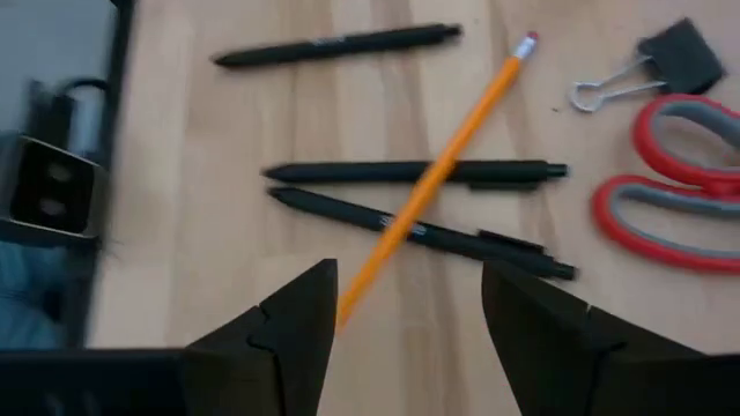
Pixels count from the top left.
how far away is the orange pencil at x=434, y=186 from the camera in this shot
Measure in cm. Digits only.
16.6

how far away is the black binder clip at x=676, y=58 from the camera in this shot
Measure in cm. Digits only.
16.6

how far away is point x=72, y=60 from the camera in this shot
Measure in cm. Digits only.
25.6

how far away is point x=164, y=62 from the camera in this shot
Measure in cm. Digits only.
23.7

how far away is point x=696, y=121 from the camera in this shot
Measure in cm. Digits only.
15.3

